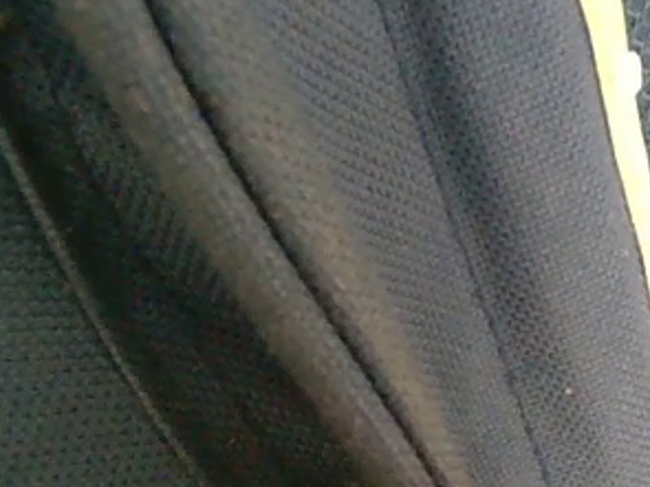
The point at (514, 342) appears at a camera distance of 8.8 centimetres.
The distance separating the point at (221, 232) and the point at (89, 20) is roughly 1.6 centimetres.
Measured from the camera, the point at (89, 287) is 7.4 centimetres away.
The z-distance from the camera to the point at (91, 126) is 6.8 centimetres.
